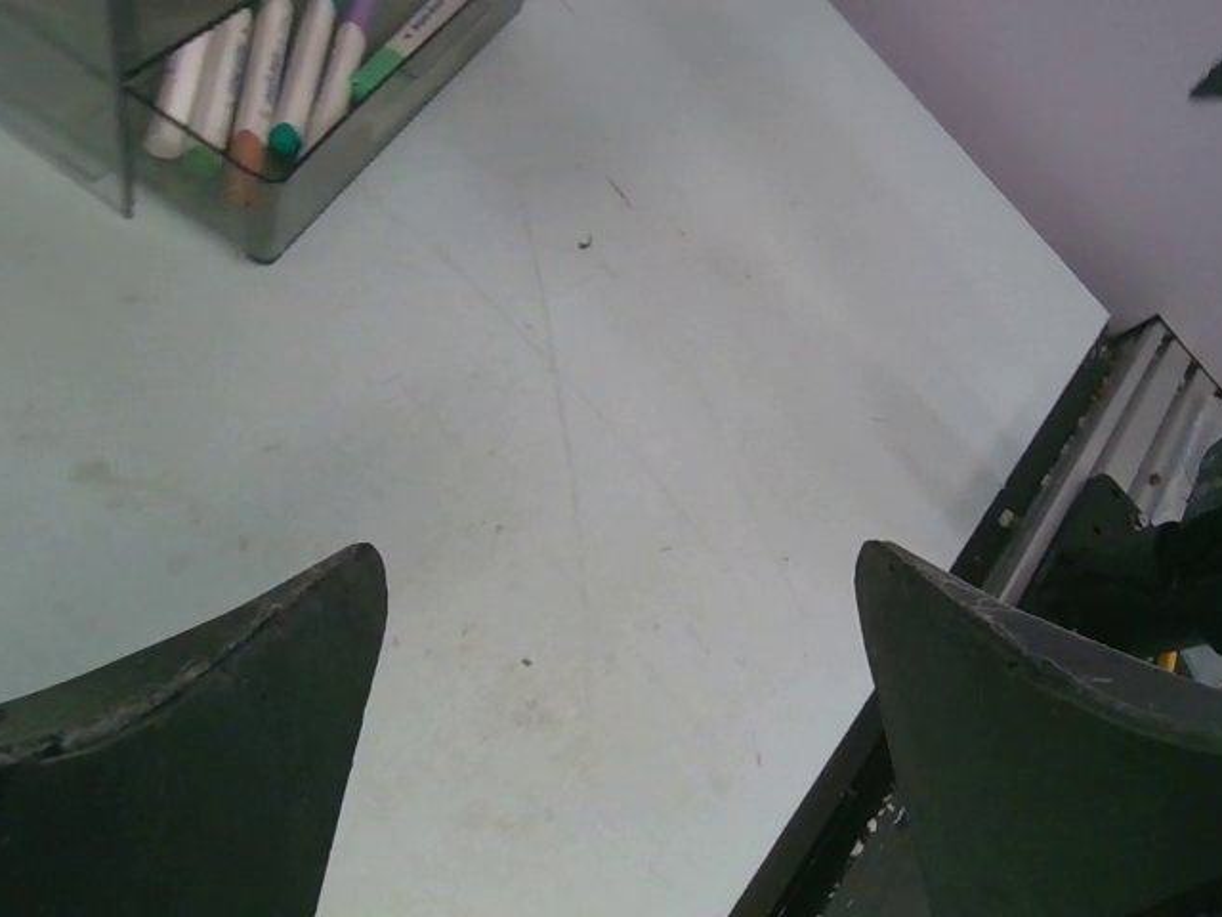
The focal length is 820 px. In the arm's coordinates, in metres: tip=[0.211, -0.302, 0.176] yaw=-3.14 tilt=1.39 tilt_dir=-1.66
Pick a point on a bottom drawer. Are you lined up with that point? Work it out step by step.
Bottom drawer: at (264, 205)
Spot straight below the gripper: (408, 717)
Offset right in the image ≈ -0.082 m
Offset up in the image ≈ 0.165 m
Image right, in the arm's axes = (cos(yaw), sin(yaw)) = (cos(-3.14), sin(-3.14)) = (-1.000, -0.002)
Image up, in the arm's axes = (-sin(yaw), cos(yaw)) = (0.002, -1.000)
Move = offset right × image right + offset up × image up = -0.082 × (-1.000, -0.002) + 0.165 × (0.002, -1.000) = (0.082, -0.165) m
Goal = tip + move = (0.211, -0.302) + (0.082, -0.165) = (0.293, -0.467) m
Length of the move = √(0.082² + (-0.165)²) = 0.184 m
Lined up (within 0.02 m)? 0.184 ≥ 0.02, so no
